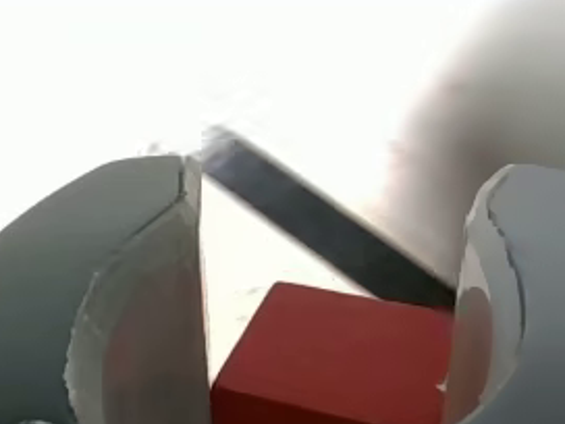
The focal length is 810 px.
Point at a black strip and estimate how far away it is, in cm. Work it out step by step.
Location: (231, 161)
Opposite edges: (309, 250), (339, 208)
Apparent span = sqrt((339 - 309)^2 + (250 - 208)^2) = 52 px
Actual span: about 1.6 cm
Distance = focal length * actual span / apparent span = 810 * 1.6 / 52 = 24.9 cm
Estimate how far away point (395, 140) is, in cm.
22.9
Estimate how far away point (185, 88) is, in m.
0.248
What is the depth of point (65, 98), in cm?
26.5
